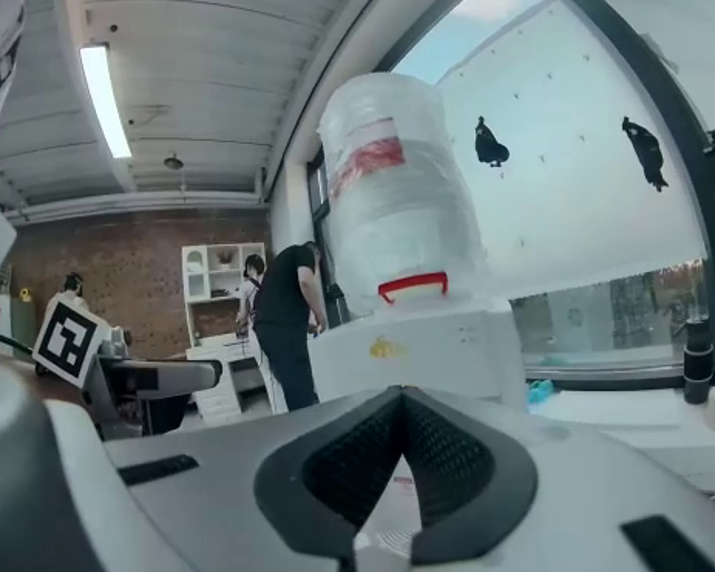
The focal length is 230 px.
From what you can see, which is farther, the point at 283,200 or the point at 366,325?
the point at 283,200

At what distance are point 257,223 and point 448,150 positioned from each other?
11.362 feet

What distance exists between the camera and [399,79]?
340mm

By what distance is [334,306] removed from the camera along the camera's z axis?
2563 mm

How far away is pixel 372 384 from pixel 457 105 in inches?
52.95

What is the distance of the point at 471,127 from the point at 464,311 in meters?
1.124

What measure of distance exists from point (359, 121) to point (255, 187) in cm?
351.5

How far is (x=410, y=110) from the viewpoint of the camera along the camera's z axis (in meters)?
0.330

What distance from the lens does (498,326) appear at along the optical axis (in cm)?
21.7

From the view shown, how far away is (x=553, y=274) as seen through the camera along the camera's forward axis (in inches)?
27.13

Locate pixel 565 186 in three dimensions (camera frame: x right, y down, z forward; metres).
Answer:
(0.744, -0.365, 0.595)

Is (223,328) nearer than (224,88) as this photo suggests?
No

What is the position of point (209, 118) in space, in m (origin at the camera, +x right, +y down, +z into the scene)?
(-1.611, -1.673, 1.953)

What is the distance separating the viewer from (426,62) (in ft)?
3.490

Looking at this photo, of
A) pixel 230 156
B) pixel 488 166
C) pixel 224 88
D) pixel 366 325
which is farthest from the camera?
pixel 230 156

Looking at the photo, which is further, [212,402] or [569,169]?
[212,402]

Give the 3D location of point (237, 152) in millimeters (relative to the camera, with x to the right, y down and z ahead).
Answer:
(-1584, -1645, 2628)

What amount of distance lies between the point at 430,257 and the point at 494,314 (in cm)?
12.7

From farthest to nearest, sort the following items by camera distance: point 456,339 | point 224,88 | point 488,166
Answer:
point 224,88
point 488,166
point 456,339

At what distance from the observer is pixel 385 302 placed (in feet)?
1.206

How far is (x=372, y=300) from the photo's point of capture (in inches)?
15.14

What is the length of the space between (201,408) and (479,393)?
2883mm

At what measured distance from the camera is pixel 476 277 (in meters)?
0.338
